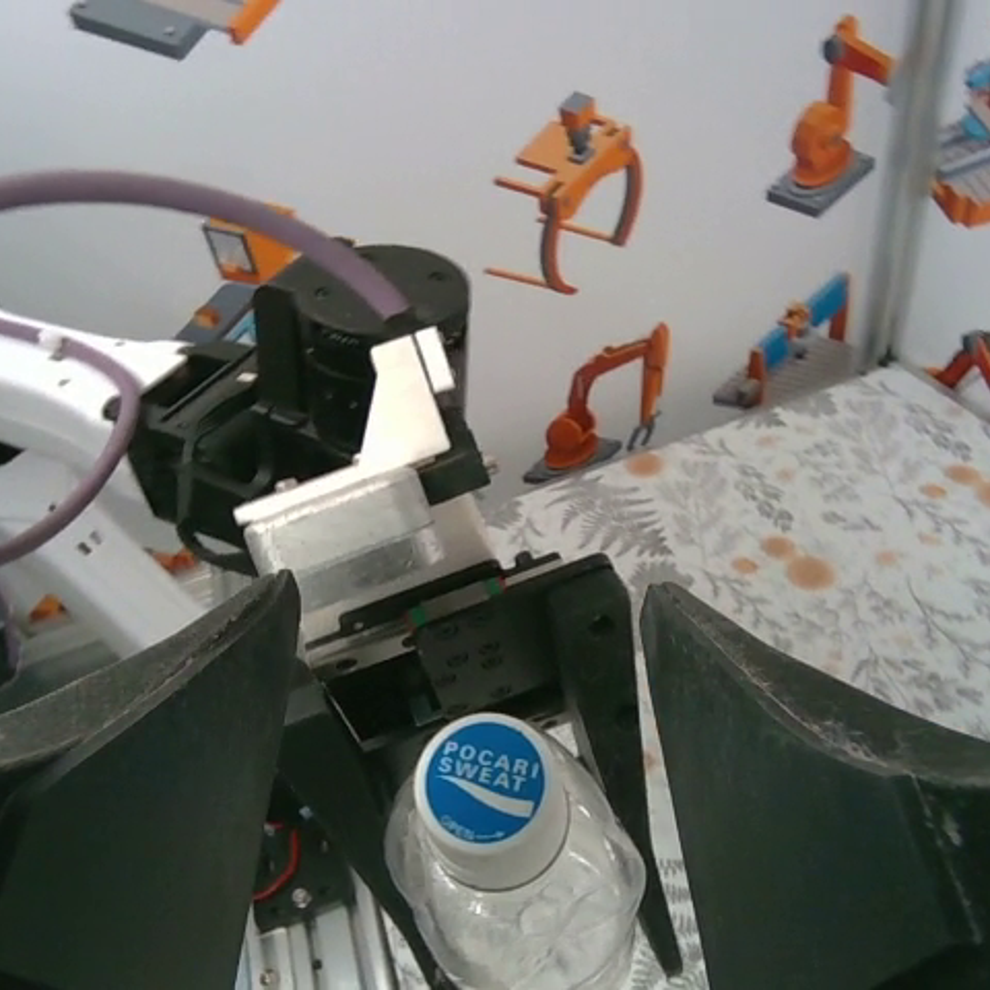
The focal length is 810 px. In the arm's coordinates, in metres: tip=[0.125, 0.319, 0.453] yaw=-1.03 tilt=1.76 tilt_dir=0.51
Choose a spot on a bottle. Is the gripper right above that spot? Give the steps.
Bottle: at (512, 861)
Going straight down, the gripper lands at: (495, 703)
Error right in the picture ≈ 0.001 m
Error up in the picture ≈ -0.029 m
Picture right, in the arm's axes = (cos(yaw), sin(yaw)) = (cos(-1.03), sin(-1.03)) = (0.515, -0.857)
Picture up, in the arm's axes = (-sin(yaw), cos(yaw)) = (0.857, 0.515)
Move = error right × picture right + error up × picture up = 0.001 × (0.515, -0.857) + (-0.029) × (0.857, 0.515) = (-0.024, -0.016) m
Target = tip + move = (0.125, 0.319) + (-0.024, -0.016) = (0.101, 0.303) m
Length of the move = √((-0.024)² + (-0.016)²) = 0.029 m
Lined up (within 0.02 m)? 0.029 ≥ 0.02, so no
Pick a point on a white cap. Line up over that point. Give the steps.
White cap: at (489, 795)
Going straight down, the gripper lands at: (495, 703)
Error right in the picture ≈ -0.002 m
Error up in the picture ≈ -0.019 m
Picture right, in the arm's axes = (cos(yaw), sin(yaw)) = (cos(-1.03), sin(-1.03)) = (0.515, -0.857)
Picture up, in the arm's axes = (-sin(yaw), cos(yaw)) = (0.857, 0.515)
Move = error right × picture right + error up × picture up = -0.002 × (0.515, -0.857) + (-0.019) × (0.857, 0.515) = (-0.017, -0.008) m
Target = tip + move = (0.125, 0.319) + (-0.017, -0.008) = (0.108, 0.311) m
Length of the move = √((-0.017)² + (-0.008)²) = 0.019 m
Already lined up (within 0.02 m)? 0.019 < 0.02, so yes
